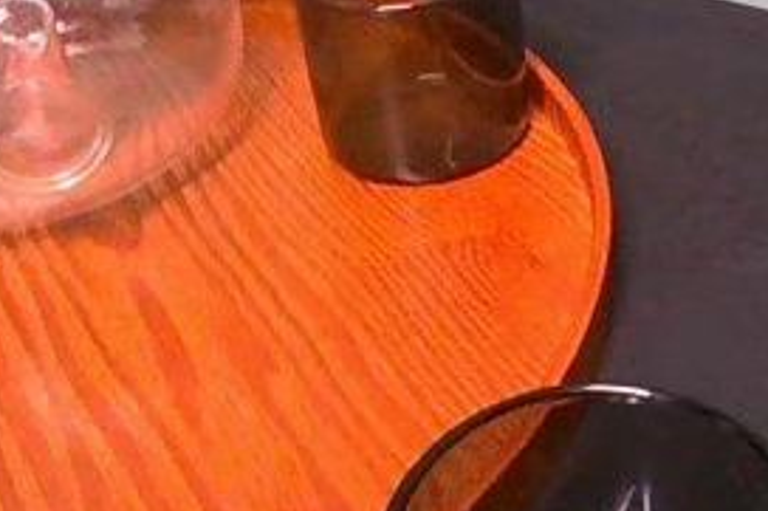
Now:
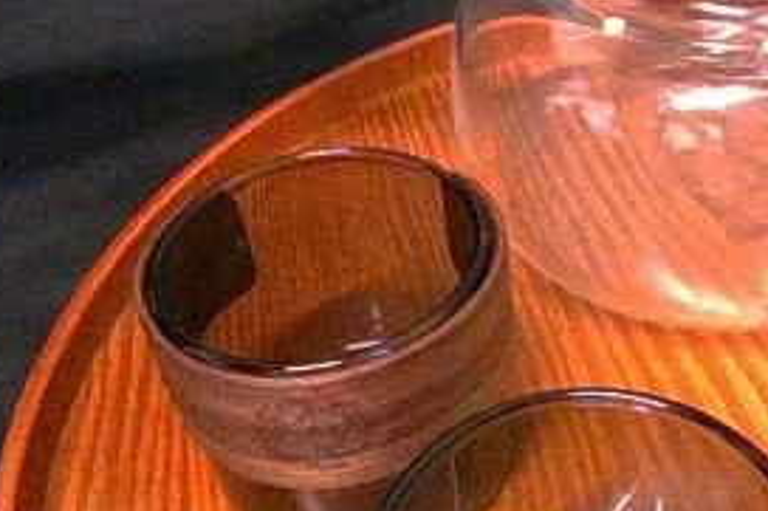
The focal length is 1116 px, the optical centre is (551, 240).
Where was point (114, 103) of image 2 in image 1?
out of view
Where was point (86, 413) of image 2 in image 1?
out of view
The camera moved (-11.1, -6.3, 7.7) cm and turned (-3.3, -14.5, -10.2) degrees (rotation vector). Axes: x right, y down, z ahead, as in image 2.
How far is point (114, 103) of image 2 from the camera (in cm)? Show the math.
In image 1: out of view, so can't triangulate
Depth ≈ 38.4 cm
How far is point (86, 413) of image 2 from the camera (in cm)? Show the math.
In image 1: out of view, so can't triangulate
Depth ≈ 26.3 cm
